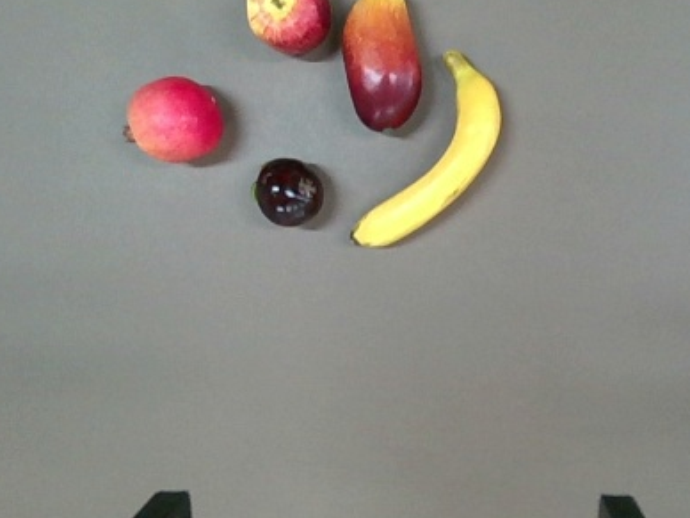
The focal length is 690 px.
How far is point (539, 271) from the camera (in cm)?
63.2
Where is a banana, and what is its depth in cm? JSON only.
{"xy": [429, 194], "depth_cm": 59.6}
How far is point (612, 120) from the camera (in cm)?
61.2
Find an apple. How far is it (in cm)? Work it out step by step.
Pixel: (287, 2)
Edge pixels: (248, 10), (329, 10)
Apparent size = 329 − 248 = 81 px
Physical size ≈ 6.8 cm
Distance from the camera = focal length × physical size ÷ apparent size = 690 × 6.8 ÷ 81 = 57.9 cm
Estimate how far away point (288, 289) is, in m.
0.659
